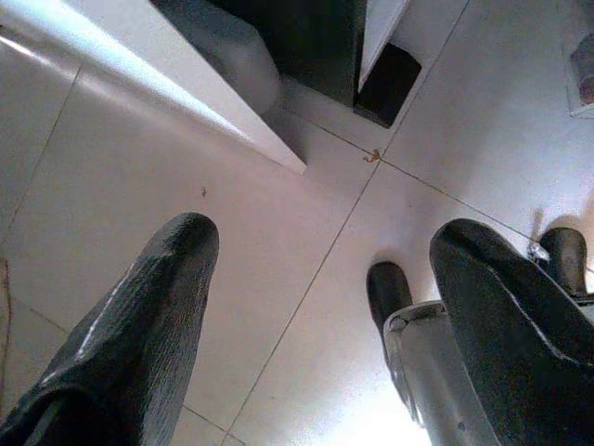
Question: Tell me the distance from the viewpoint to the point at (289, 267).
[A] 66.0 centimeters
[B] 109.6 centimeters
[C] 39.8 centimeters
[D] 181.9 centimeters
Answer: A

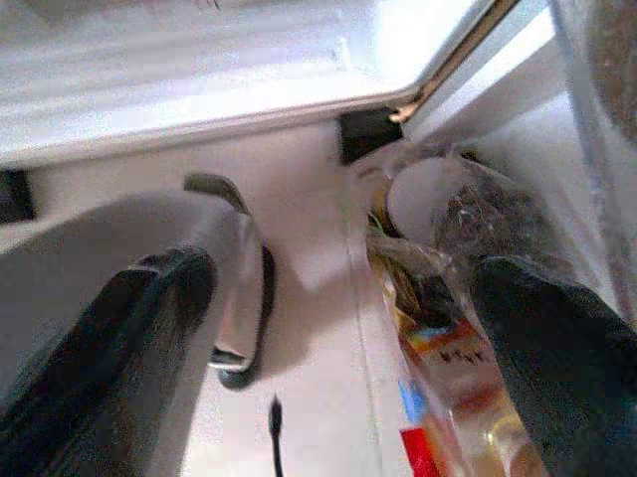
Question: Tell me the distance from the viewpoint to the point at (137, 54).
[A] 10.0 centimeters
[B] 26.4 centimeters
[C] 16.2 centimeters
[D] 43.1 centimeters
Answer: D

